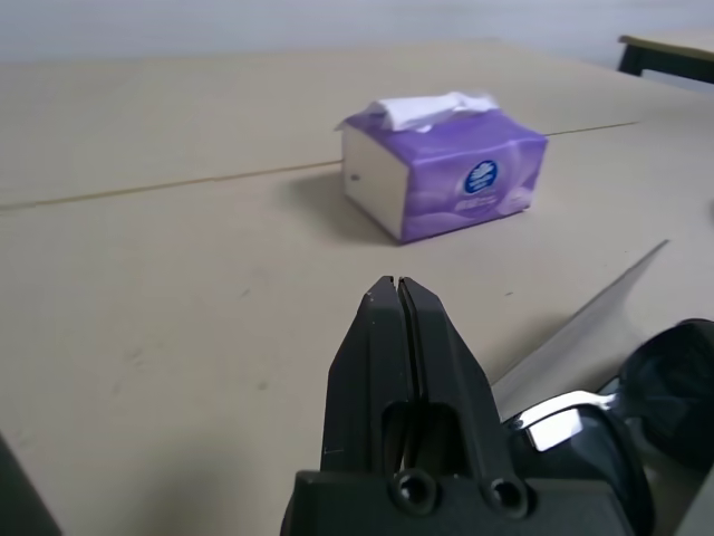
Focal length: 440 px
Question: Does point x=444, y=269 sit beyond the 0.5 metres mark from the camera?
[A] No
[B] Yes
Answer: [A] No

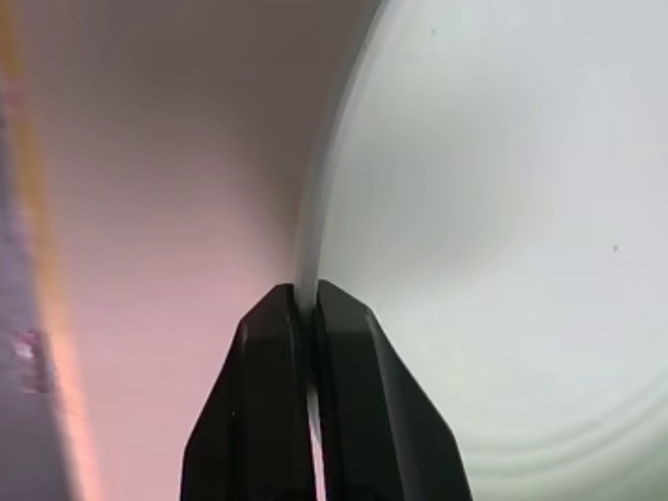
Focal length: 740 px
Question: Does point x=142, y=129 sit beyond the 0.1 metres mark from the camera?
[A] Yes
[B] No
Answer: [A] Yes

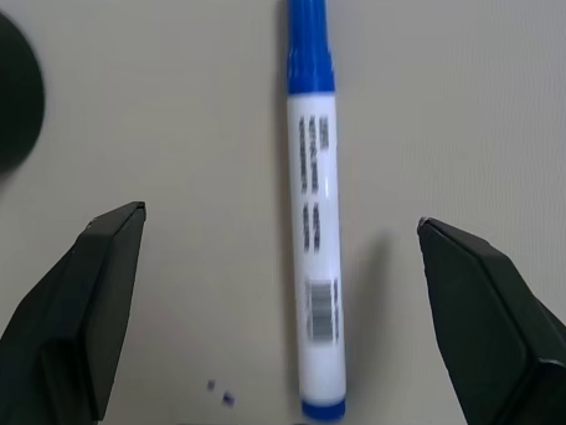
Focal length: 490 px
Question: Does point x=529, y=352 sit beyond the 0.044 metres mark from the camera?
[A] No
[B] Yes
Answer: [B] Yes

